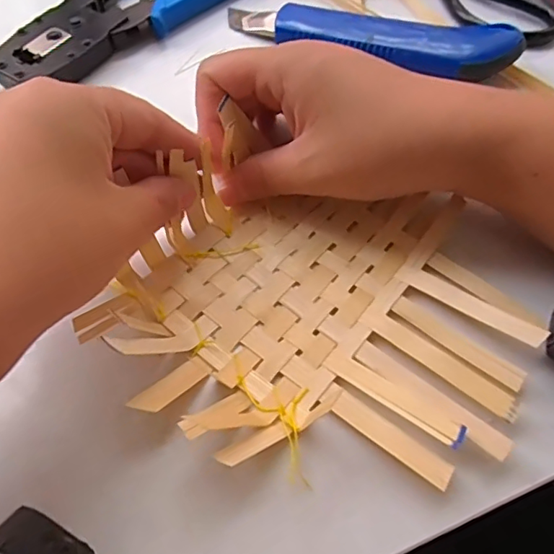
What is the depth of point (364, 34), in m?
0.303
